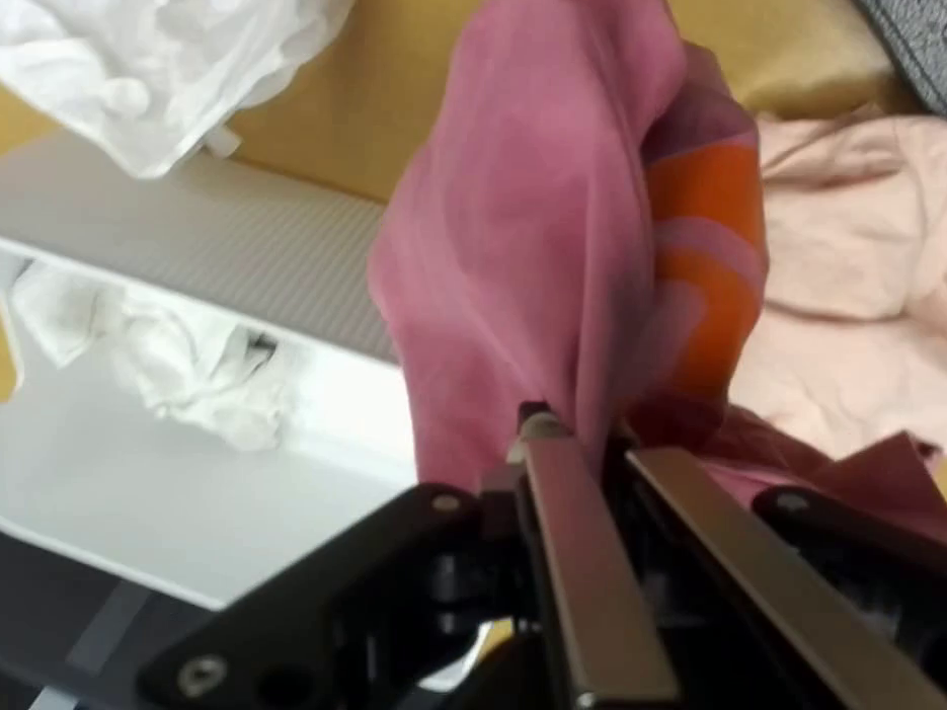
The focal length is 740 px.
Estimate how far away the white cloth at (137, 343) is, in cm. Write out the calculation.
Actual size ≈ 20.3 cm
Endpoints: (11, 293), (288, 403)
Apparent size = √((288 − 11)² + (403 − 293)²) = 298 px
Distance from the camera = focal length × actual size ÷ apparent size = 740 × 20.3 ÷ 298 = 50.4 cm
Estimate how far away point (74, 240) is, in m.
0.377
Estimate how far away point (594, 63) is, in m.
0.150
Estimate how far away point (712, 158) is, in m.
0.166
